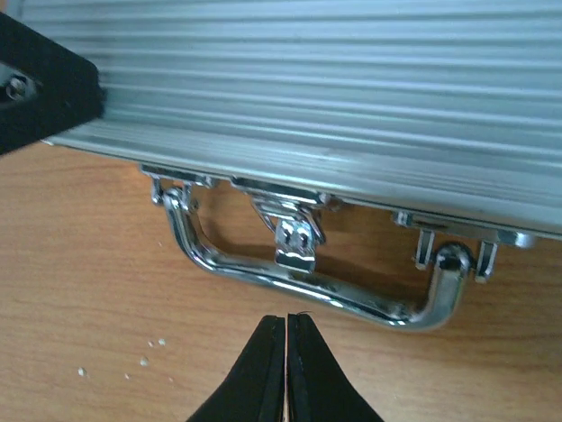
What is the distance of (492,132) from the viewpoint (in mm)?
66

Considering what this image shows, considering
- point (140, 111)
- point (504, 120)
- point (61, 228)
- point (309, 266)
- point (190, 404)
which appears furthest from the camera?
point (61, 228)

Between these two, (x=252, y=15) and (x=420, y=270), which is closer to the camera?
(x=252, y=15)

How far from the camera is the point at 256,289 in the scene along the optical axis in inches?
5.73

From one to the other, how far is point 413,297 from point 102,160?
0.530ft

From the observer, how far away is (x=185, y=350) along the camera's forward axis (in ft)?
0.516

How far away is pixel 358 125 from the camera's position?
0.075 m

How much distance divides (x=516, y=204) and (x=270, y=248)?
93 mm

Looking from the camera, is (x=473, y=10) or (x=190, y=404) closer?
(x=473, y=10)

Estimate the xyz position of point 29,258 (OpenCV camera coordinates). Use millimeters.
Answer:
(-143, 27, 199)

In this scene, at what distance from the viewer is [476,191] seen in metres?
0.067

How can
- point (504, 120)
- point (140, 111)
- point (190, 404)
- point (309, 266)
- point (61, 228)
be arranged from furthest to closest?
point (61, 228) → point (190, 404) → point (309, 266) → point (140, 111) → point (504, 120)

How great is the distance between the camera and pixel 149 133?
9.4 cm

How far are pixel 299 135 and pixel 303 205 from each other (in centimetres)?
2.4

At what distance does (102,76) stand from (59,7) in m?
0.030

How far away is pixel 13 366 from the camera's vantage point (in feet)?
0.655

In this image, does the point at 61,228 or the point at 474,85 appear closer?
the point at 474,85

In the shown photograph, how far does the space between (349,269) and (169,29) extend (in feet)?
0.316

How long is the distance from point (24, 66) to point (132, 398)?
0.150 m

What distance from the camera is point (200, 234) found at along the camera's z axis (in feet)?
0.475

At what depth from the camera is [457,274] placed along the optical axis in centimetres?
9.5

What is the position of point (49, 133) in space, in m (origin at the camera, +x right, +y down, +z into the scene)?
(-0.059, -0.020, 0.089)

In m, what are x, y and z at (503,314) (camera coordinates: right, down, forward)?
(0.071, 0.033, 0.112)
